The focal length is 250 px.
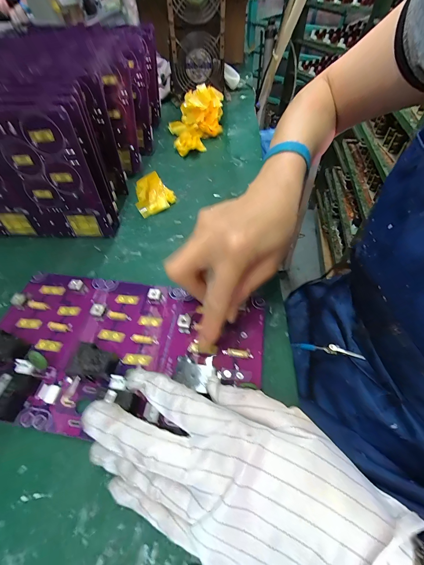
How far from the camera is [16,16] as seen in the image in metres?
1.382

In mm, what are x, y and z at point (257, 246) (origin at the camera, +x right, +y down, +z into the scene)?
(35, -28, 190)

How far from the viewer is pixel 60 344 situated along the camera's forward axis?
0.731 feet

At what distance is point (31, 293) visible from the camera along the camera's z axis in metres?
0.256

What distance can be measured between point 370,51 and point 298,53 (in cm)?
140.4

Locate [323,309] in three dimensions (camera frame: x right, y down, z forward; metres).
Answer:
(0.146, 0.036, 0.325)

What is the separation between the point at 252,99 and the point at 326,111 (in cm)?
37.8

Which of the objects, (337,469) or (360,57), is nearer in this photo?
(337,469)

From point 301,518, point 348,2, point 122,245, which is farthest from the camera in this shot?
point 348,2

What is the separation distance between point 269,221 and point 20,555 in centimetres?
27.0

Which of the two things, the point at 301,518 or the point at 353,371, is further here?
the point at 353,371

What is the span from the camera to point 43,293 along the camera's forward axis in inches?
10.10

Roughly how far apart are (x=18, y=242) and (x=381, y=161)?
89.7 cm

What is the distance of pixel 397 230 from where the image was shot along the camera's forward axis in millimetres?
180

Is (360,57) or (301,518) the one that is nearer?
(301,518)

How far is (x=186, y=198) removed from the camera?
358mm

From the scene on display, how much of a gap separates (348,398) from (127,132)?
45.6cm

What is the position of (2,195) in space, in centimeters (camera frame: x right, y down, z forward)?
(-22.8, -9.5, 27.0)

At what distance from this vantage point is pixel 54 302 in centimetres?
24.9

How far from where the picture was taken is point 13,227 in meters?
0.303

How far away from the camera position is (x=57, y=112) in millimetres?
207

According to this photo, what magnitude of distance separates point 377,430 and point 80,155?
0.401 meters

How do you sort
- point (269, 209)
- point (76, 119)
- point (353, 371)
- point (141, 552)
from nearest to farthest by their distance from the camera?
point (141, 552) < point (269, 209) < point (76, 119) < point (353, 371)
